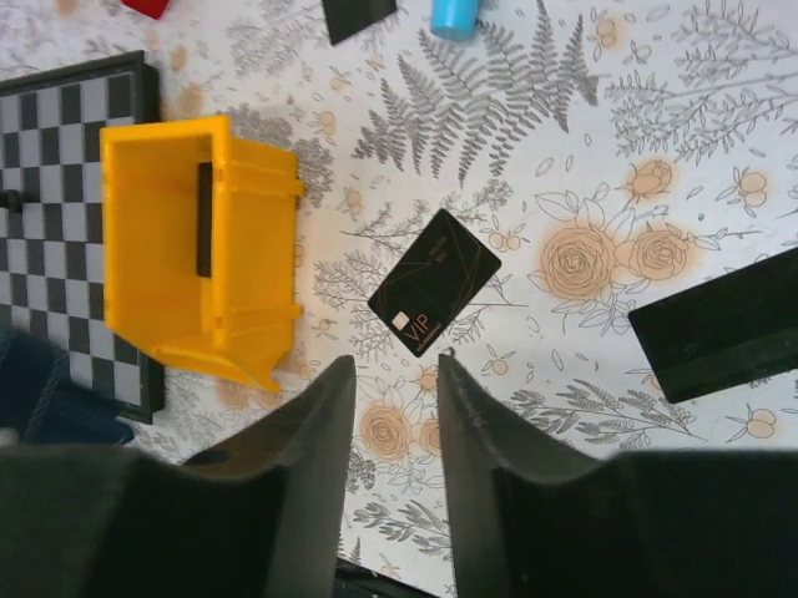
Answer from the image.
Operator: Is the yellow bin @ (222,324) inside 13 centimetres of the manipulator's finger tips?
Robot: No.
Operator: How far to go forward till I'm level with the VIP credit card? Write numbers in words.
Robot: Fourteen centimetres.
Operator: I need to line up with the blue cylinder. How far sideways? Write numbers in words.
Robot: Right: three centimetres.
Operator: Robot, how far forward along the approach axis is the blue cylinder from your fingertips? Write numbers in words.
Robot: Twenty-one centimetres.
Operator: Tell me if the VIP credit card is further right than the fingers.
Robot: Yes.
